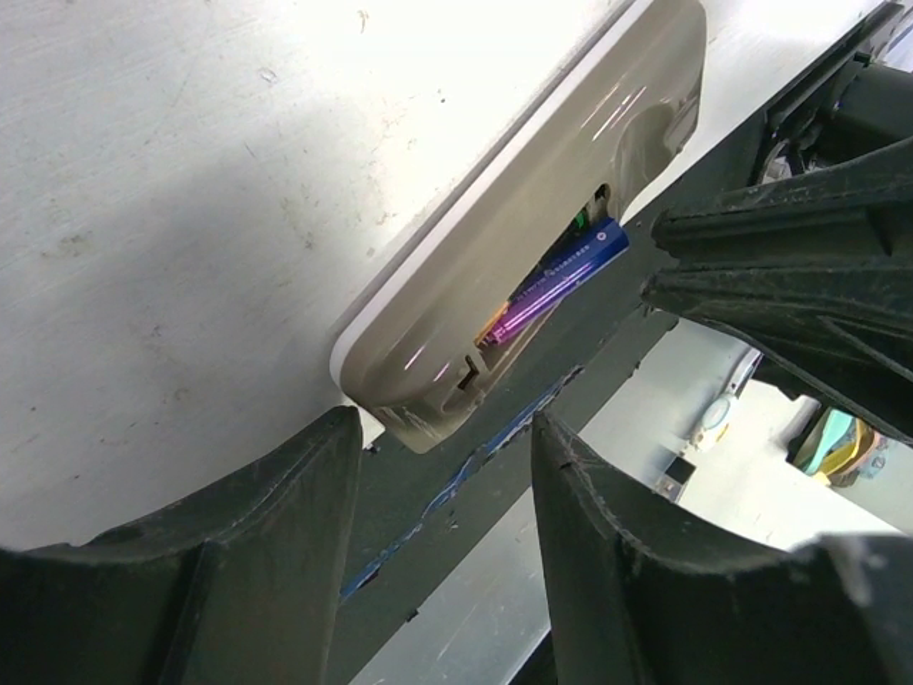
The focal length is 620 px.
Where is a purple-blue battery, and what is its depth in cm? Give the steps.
Position in the image: (597, 249)
Endpoints: (486, 334), (621, 228)
Size in pixels = √((621 − 486)² + (334 − 228)²) = 172 px
Physical size ≈ 4.2 cm
Depth = focal length × physical size / size in pixels = 620 × 4.2 / 172 = 15.1 cm
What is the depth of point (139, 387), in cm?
10.4
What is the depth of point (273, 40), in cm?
9.1
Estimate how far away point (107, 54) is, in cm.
7.5
